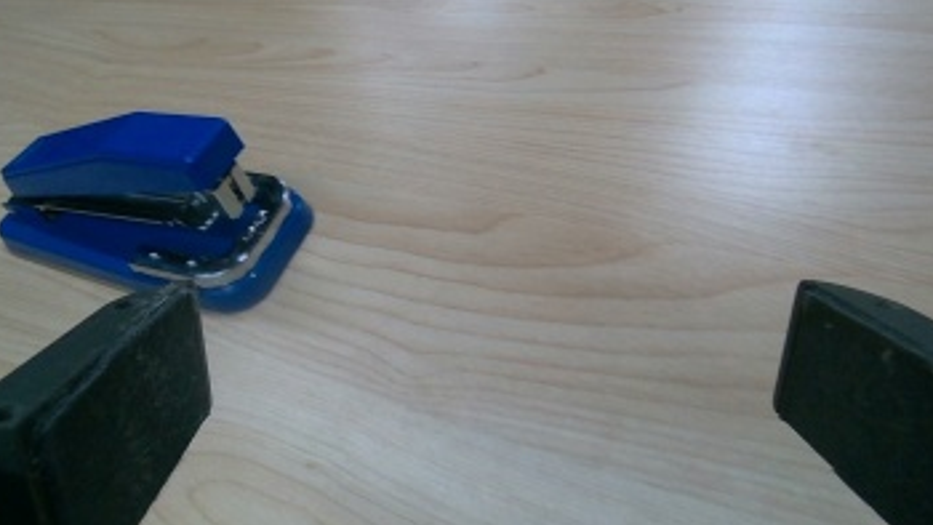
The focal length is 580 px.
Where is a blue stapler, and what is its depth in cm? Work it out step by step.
Location: (137, 206)
Edges: (17, 160), (303, 236)
Size in the image = √((303 - 17)² + (236 - 160)²) = 296 px
Physical size ≈ 11.6 cm
Depth = focal length · physical size / size in the image = 580 · 11.6 / 296 = 22.7 cm
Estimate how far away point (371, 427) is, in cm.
17.2
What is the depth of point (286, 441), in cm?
17.3
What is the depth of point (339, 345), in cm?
19.3
